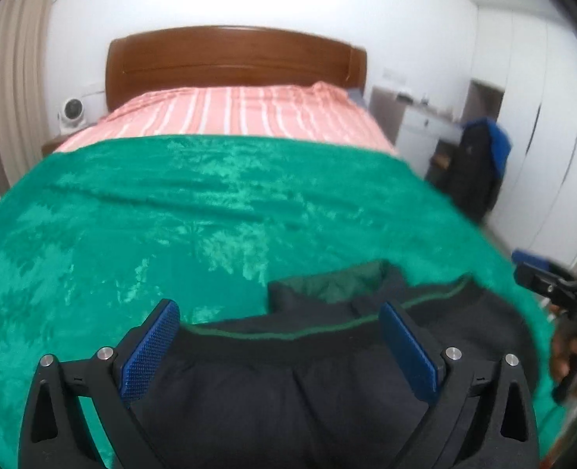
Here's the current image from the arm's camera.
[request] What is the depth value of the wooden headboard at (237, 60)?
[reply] 1359mm
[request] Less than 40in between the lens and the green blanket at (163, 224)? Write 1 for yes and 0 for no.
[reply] 1
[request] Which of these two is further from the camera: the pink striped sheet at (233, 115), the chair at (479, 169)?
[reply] the chair
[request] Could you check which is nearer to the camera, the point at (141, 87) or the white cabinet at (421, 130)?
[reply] the point at (141, 87)
